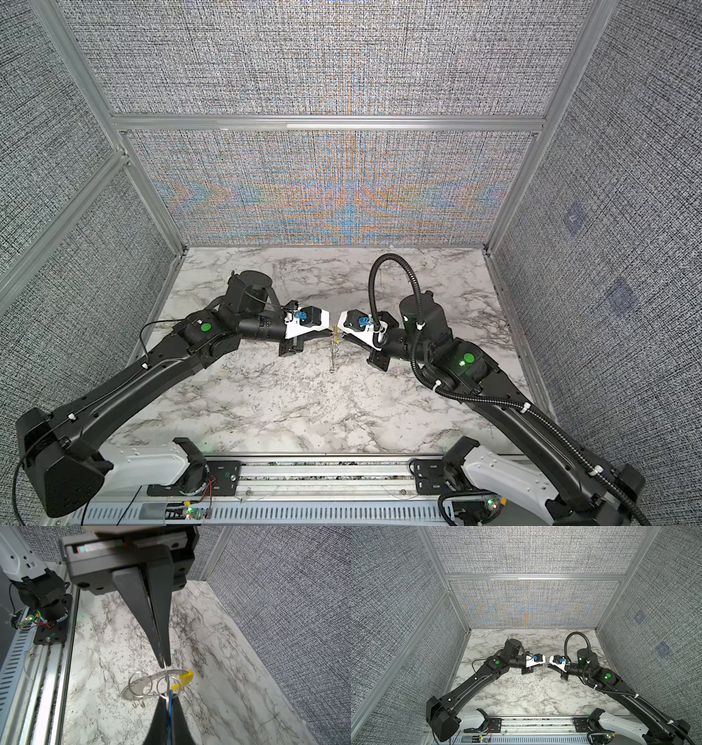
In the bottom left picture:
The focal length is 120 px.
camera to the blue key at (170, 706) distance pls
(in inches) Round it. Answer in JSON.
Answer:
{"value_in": 3}
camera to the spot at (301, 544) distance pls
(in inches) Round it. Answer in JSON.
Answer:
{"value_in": 17}
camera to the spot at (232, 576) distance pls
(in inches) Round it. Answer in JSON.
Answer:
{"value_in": 27}
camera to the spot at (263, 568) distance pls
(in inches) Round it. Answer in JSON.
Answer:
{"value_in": 22}
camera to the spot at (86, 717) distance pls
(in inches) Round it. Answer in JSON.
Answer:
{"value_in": 11}
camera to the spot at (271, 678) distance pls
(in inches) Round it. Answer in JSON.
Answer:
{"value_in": 20}
